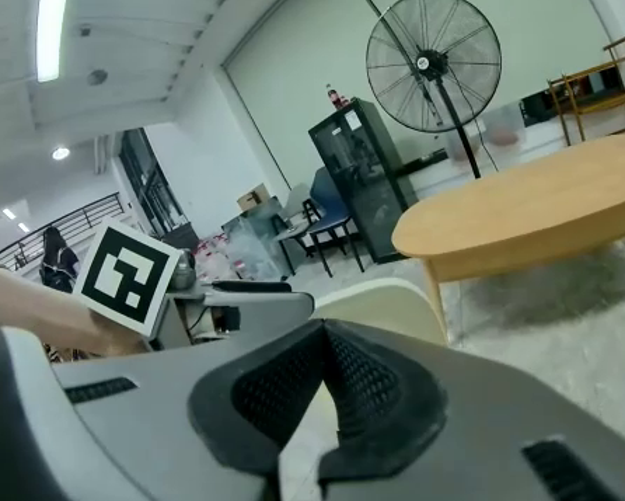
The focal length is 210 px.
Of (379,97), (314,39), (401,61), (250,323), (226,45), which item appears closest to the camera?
(250,323)

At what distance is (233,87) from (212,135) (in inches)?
25.67

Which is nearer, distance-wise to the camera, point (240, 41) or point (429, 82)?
point (429, 82)

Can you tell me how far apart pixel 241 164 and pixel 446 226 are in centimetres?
236.2

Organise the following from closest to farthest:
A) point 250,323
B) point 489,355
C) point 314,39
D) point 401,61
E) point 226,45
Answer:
point 250,323
point 489,355
point 401,61
point 314,39
point 226,45

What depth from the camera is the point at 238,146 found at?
220.1cm

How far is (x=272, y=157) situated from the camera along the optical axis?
2311mm

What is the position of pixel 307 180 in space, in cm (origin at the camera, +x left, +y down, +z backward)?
(6.0, -76.7, -223.2)

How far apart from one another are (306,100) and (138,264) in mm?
2169

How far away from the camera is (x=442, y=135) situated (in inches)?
46.38

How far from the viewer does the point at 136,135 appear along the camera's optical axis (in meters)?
3.94

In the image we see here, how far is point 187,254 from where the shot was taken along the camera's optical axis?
19.5 cm

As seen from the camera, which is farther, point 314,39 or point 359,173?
point 314,39

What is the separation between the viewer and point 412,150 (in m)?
1.54

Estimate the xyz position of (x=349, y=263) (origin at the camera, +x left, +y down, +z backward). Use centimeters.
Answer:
(-31.0, 10.9, -176.4)

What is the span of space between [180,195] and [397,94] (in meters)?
3.91

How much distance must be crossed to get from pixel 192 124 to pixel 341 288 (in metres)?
2.86

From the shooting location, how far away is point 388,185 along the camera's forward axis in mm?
1148

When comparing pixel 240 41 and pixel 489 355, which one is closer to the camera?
pixel 489 355

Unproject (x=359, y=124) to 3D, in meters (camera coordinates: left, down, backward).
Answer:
(-0.258, -0.700, -1.028)

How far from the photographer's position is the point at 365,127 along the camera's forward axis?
102.4cm

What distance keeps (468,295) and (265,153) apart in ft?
7.63

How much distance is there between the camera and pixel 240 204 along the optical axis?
2.61 metres
